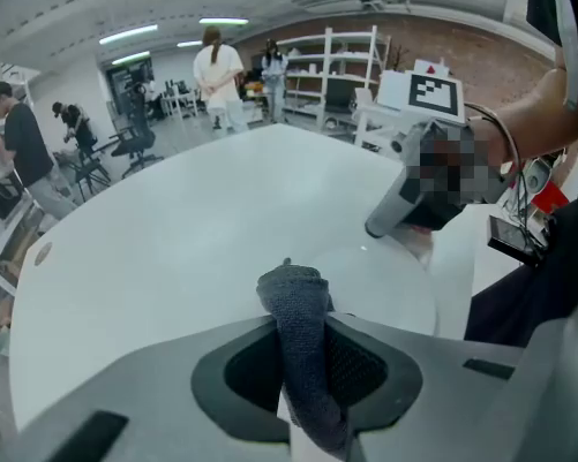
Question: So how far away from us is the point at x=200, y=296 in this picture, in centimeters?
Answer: 16.2

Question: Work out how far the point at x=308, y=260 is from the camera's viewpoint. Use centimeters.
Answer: 19.4

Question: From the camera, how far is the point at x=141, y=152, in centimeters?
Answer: 196.8

